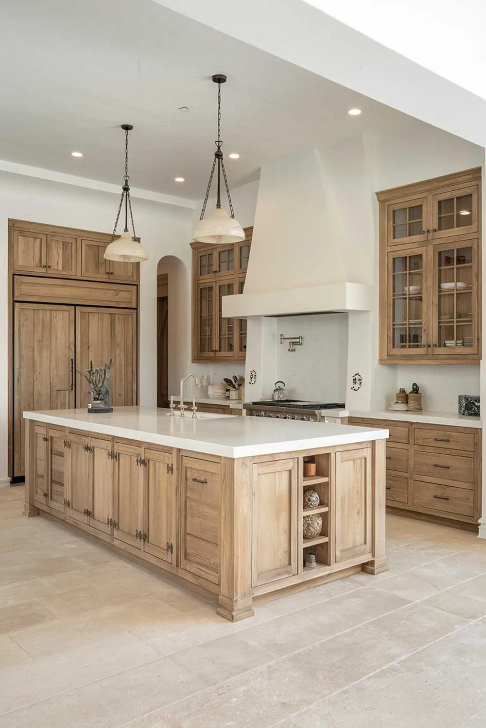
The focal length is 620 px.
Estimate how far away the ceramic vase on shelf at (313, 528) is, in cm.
353.7
